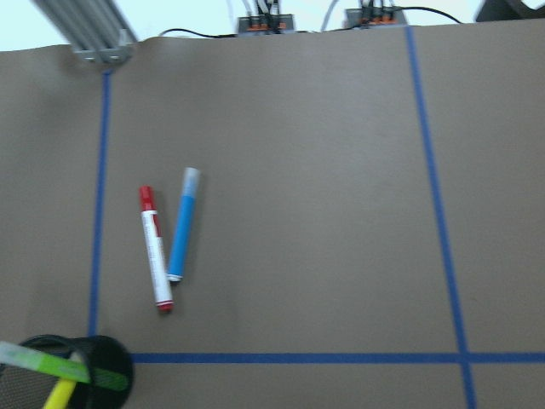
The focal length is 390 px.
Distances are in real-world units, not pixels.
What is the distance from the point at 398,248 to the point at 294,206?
4.93 inches

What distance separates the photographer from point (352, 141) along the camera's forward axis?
18.93 inches

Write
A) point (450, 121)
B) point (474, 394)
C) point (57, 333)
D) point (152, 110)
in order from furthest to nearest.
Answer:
1. point (152, 110)
2. point (450, 121)
3. point (57, 333)
4. point (474, 394)

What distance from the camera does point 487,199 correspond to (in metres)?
0.445

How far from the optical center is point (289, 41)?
21.07 inches

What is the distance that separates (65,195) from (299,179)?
0.291 meters

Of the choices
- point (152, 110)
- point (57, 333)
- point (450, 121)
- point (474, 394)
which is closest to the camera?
point (474, 394)

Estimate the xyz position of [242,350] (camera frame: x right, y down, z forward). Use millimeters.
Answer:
(-32, 156, 415)

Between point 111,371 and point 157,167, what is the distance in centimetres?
23.7

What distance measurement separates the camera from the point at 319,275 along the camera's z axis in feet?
1.420

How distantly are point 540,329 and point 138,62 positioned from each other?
57.8cm

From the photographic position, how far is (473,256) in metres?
0.426

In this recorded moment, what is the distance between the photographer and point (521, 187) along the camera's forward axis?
0.446 metres

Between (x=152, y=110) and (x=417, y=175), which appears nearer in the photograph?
(x=417, y=175)

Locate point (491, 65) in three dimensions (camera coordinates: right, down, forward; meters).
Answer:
(0.279, -0.175, 0.498)

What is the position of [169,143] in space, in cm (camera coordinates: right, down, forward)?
(-13.2, -7.6, 50.2)

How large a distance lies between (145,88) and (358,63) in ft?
0.941

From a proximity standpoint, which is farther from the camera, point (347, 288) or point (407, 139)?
point (407, 139)

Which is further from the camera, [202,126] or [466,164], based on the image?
[202,126]

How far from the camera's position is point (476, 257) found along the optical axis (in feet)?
1.397

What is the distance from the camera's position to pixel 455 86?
1.618ft

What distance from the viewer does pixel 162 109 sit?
517 millimetres

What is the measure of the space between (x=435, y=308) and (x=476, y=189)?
5.70 inches
